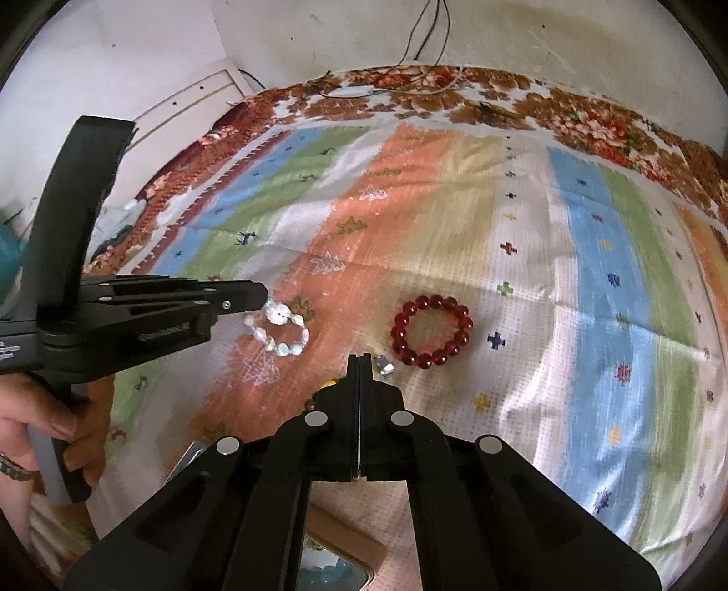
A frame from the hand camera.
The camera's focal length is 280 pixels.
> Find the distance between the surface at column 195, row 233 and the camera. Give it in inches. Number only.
16.3
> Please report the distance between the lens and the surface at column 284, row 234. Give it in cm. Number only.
35.9
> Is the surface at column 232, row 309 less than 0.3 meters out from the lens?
yes
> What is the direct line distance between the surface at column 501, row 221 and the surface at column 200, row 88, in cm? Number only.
119.2
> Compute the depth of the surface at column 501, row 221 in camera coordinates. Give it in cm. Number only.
30.4
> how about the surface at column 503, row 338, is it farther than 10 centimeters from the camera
yes
